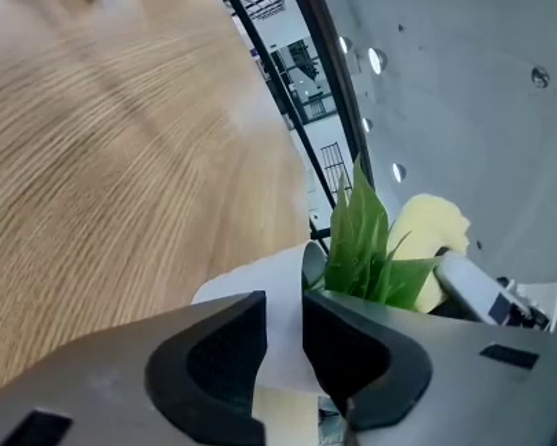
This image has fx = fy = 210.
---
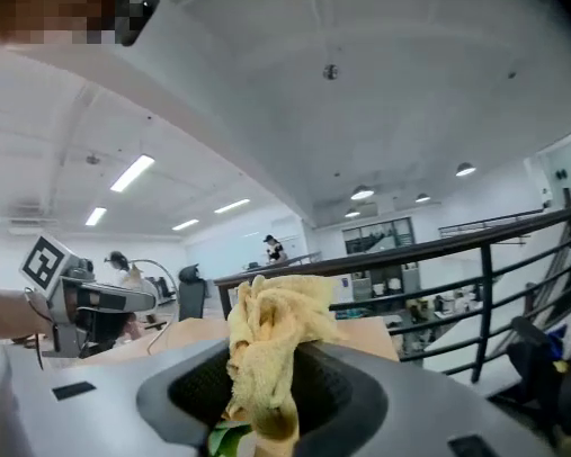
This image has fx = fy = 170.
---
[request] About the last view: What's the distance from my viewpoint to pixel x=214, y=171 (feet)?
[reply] About 12.3 ft from the camera.
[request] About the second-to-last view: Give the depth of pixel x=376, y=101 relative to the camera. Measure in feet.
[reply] It's 18.1 ft away.
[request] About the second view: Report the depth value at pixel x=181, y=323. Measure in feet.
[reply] Roughly 2.8 ft.
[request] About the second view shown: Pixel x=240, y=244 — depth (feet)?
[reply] About 18.2 ft.
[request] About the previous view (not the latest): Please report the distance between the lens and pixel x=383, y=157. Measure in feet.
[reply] The depth is 20.8 ft.
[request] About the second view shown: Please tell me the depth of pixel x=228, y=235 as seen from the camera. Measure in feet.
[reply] Roughly 18.7 ft from the viewpoint.
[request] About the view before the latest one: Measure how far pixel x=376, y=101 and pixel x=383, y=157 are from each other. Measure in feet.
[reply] About 6.2 ft.
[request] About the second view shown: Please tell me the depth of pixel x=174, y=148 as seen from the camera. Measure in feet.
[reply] Maybe 8.9 ft.
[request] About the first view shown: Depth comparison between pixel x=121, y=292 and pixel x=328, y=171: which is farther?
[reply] Pixel x=328, y=171 is deeper.
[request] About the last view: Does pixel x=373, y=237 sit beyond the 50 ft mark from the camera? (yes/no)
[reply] no
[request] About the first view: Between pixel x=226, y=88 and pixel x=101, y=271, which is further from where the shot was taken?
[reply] Pixel x=226, y=88 sits farther back.
